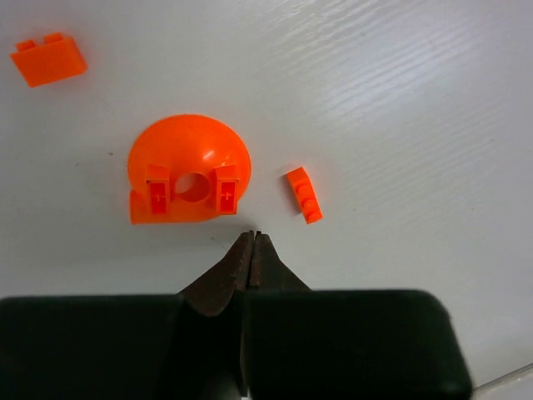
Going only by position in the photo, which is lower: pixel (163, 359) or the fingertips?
Pixel (163, 359)
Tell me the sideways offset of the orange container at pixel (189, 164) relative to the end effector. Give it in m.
left by 0.021
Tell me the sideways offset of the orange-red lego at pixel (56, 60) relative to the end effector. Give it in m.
left by 0.055
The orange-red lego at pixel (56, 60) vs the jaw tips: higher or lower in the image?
Higher
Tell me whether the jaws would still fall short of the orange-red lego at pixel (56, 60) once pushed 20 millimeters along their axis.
Nope
